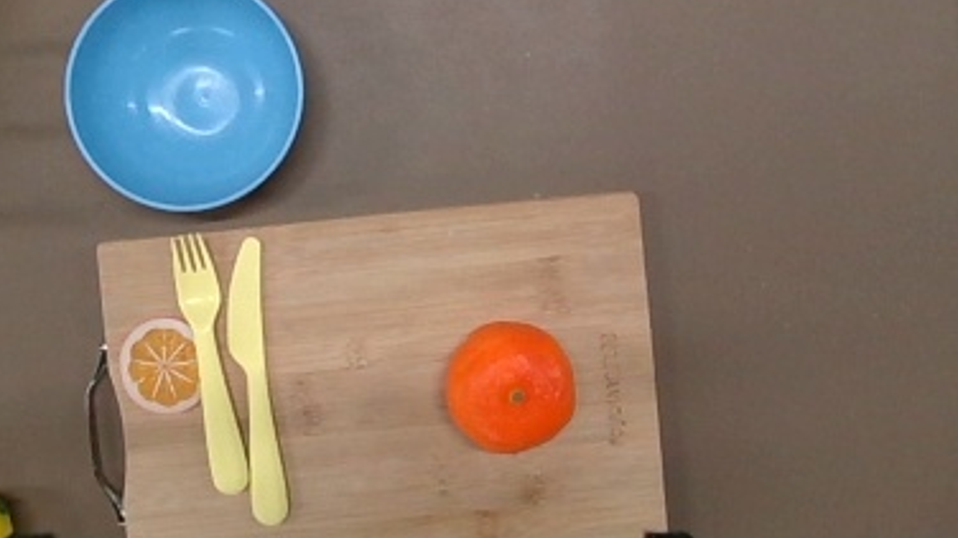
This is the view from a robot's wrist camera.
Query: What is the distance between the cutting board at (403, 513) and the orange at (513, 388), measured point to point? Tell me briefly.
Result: roughly 121mm
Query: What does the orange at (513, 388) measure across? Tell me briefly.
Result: About 71mm across.
